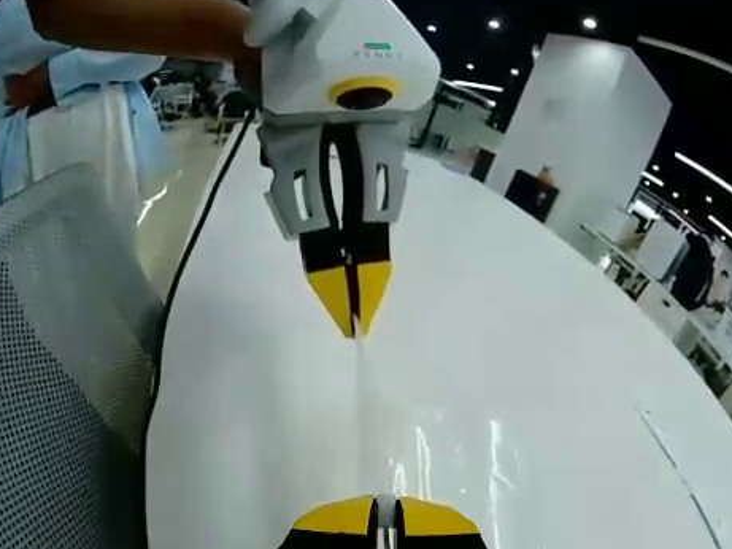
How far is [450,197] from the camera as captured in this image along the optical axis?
0.98 meters

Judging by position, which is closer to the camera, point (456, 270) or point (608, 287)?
point (456, 270)

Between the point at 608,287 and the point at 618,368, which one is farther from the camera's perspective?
the point at 608,287

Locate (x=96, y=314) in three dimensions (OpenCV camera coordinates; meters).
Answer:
(-0.240, 0.023, 0.227)

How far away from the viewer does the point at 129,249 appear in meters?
0.27

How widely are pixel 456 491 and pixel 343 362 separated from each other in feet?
0.47

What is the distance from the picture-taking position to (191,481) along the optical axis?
6.13 inches

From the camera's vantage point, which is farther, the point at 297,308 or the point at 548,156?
the point at 548,156

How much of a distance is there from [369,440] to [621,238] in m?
2.62

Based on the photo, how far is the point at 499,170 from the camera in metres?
2.53

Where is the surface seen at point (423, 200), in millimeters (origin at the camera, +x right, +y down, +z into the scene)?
(141, -190, 831)

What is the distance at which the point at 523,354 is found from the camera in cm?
37.8

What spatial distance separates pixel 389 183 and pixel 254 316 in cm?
18.7

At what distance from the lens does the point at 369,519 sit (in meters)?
0.08

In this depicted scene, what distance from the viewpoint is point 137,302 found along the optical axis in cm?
28.0

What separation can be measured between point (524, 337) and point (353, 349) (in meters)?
0.26

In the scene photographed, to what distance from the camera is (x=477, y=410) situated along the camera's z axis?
0.904ft
